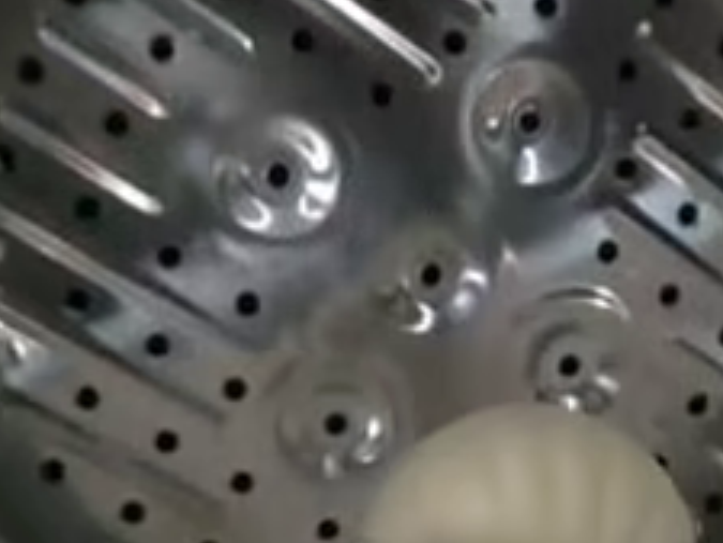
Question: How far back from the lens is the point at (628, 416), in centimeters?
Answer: 31.1 centimeters

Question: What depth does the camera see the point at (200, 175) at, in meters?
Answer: 0.290 meters

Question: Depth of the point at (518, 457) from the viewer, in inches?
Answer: 8.8 inches

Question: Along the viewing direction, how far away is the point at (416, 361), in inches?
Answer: 11.9 inches

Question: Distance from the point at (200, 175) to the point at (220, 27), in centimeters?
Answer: 3.9 centimeters

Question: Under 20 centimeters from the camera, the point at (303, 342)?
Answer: no

